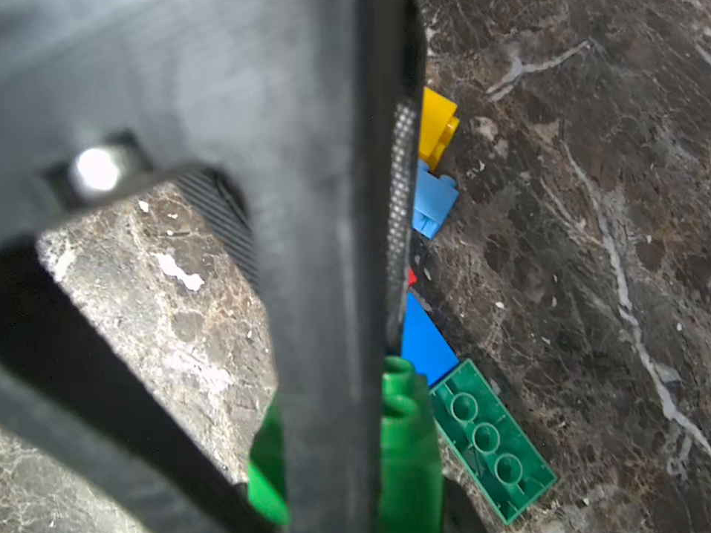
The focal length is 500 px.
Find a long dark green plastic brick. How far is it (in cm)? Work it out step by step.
Pixel: (504, 462)
Edges: (462, 461), (515, 421)
Apparent span = sqrt((515 - 462)^2 + (461 - 421)^2) = 66 px
Real span ≈ 3.2 cm
Distance = focal length * real span / apparent span = 500 * 3.2 / 66 = 24.2 cm
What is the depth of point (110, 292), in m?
0.280
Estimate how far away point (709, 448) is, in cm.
25.7
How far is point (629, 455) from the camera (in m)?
0.257
